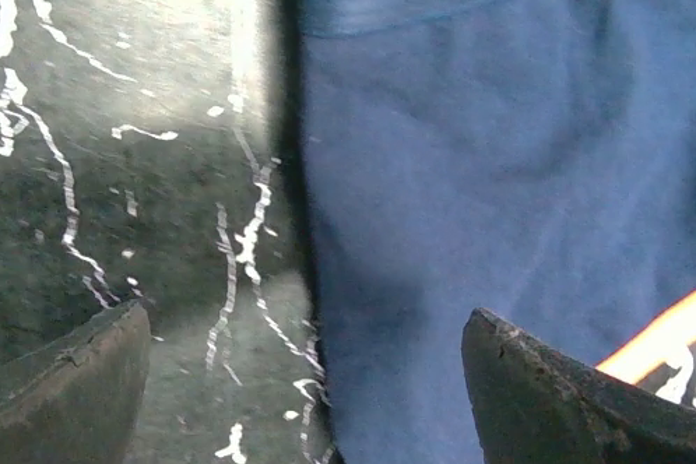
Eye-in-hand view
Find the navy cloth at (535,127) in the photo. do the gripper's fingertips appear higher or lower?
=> lower
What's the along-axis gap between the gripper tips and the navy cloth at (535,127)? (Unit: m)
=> 0.053 m
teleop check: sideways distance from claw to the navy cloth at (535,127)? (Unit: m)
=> right: 0.066 m
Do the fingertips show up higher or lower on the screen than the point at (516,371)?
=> higher
